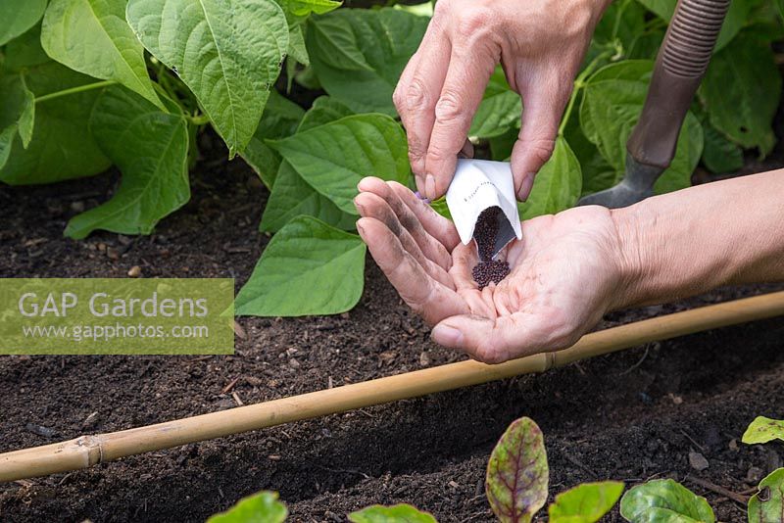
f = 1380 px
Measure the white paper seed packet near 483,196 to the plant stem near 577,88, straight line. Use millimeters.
Around 198 mm.
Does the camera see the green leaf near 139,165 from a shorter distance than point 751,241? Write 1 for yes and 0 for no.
0
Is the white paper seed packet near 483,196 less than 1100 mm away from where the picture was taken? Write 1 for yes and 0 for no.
1
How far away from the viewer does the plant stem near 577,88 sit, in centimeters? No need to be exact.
Estimated at 91 cm.
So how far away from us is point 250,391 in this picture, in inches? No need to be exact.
About 32 in.
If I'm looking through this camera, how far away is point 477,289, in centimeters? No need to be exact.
That's 75 cm.
